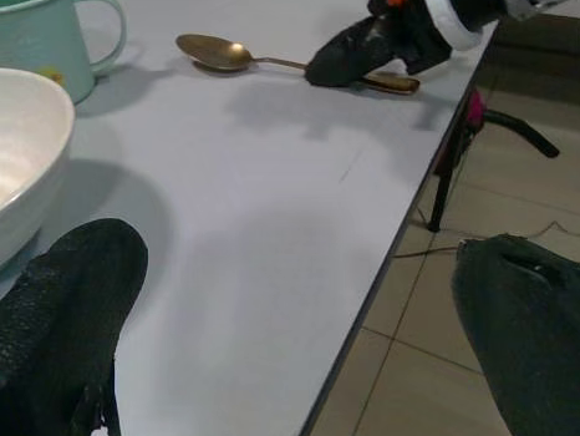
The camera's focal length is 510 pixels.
1. Find the depth of the point at (213, 263). Give it in centimeters. Round it. Just the number.
25
2. Depth reading at the point at (314, 13)? Give it in centimeters. Round it. Just the number.
45
3. So which is further, the point at (392, 8) or the point at (31, 305)?
point at (392, 8)
